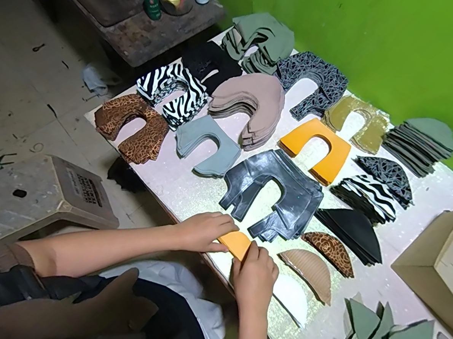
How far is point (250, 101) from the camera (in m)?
0.58
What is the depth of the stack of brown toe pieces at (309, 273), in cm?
48.7
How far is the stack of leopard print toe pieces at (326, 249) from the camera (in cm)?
50.5
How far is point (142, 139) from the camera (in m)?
0.57
